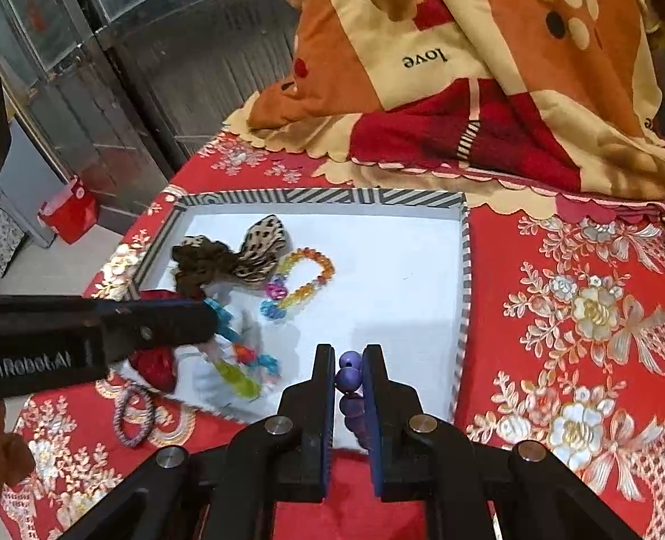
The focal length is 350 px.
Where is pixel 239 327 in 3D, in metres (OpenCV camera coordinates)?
(-0.085, 0.052, 0.312)

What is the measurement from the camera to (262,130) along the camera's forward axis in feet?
1.635

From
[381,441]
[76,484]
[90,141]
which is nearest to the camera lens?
[381,441]

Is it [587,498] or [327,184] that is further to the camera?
[327,184]

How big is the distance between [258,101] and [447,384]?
1.590ft

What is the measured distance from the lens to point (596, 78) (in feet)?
0.908

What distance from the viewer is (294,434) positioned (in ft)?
0.249

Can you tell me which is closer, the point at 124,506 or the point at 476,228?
the point at 124,506

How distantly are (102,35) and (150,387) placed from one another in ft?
3.724

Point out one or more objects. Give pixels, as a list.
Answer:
- small dark bead ring (133, 413)
- purple bead bracelet (350, 376)

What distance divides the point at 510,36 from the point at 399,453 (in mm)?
429

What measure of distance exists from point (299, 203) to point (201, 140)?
2.907 feet

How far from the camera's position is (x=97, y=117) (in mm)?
1164

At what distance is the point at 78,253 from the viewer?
6.368ft

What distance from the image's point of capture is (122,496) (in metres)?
0.050

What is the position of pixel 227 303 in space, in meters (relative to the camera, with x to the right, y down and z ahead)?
(-0.103, 0.032, 0.332)

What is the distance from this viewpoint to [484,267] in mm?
294

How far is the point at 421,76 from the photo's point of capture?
38.6 cm
